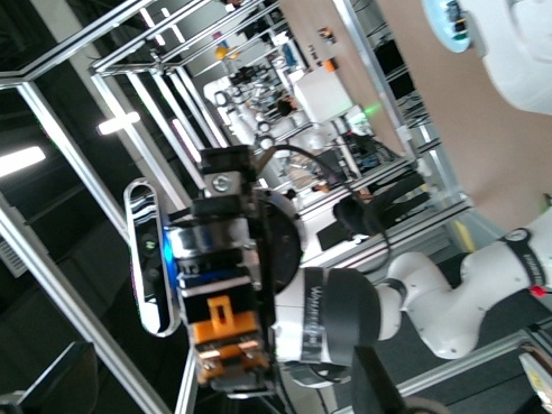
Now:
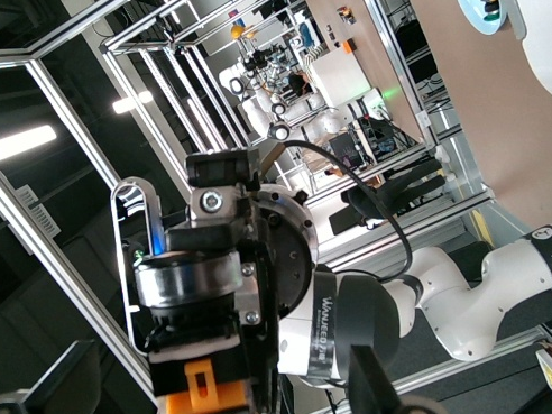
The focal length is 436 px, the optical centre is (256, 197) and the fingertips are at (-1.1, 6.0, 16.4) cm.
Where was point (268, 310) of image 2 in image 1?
[266, 282]
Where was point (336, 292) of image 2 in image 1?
[324, 282]
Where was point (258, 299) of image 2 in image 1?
[259, 269]
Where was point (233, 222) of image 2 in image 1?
[241, 196]
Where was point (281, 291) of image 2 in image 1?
[276, 268]
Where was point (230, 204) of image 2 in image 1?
[237, 185]
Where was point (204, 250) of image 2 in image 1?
[219, 214]
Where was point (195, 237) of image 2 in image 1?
[212, 205]
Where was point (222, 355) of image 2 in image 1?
[236, 290]
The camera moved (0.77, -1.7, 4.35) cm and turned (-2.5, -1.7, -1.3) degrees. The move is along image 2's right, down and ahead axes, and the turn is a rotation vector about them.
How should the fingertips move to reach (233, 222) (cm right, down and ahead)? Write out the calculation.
Same point in image 1: (241, 196)
Lens distortion: small
With the camera's turn undone = (241, 196) rotated by (2.5, 1.7, 1.3) degrees = (254, 177)
Parallax in y = 177 − 222 = -45 px
Pixels from centre = 177 − 197 = -20 px
Depth = (focal length × move down − pixels from centre × move ahead) ÷ parallax = (436 × (-1.7) − (-20) × 4.35) ÷ (-45) = (-741.2 − (-87)) ÷ (-45) = -654.2 ÷ (-45) = 14.5 cm
Right of the camera = (x − centre x) × depth ÷ focal length = (233 − 256) × 14.5 ÷ 436 = -0.8 cm
Down from the camera = (y − centre y) × depth ÷ focal length = (222 − 197) × 14.5 ÷ 436 = 0.8 cm
Offset = (right, down, depth) − fingertips = (-0.8, 0.8, 14.5) − (-1.1, 6.0, 16.4) = (0.3, -5.2, -1.9) cm
If I closed now, would that point be between the fingertips? no
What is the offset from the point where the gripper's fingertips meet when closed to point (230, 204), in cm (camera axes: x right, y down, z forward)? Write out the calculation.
Same point in image 1: (237, 185)
Lens distortion: small
With the camera's turn undone = (237, 185) rotated by (2.5, 1.7, 1.3) degrees = (250, 166)
Parallax in y = 166 − 204 = -38 px
Pixels from centre = 166 − 197 = -31 px
Depth = (focal length × move down − pixels from centre × move ahead) ÷ parallax = (436 × (-1.7) − (-31) × 4.35) ÷ (-38) = (-741.2 − (-134.85)) ÷ (-38) = -606.35 ÷ (-38) = 16.0 cm
Right of the camera = (x − centre x) × depth ÷ focal length = (230 − 256) × 16.0 ÷ 436 = -1.0 cm
Down from the camera = (y − centre y) × depth ÷ focal length = (204 − 197) × 16.0 ÷ 436 = 0.3 cm
Offset = (right, down, depth) − fingertips = (-1.0, 0.3, 16.0) − (-1.1, 6.0, 16.4) = (0.1, -5.7, -0.4) cm
If I closed now, would that point be between the fingertips? no
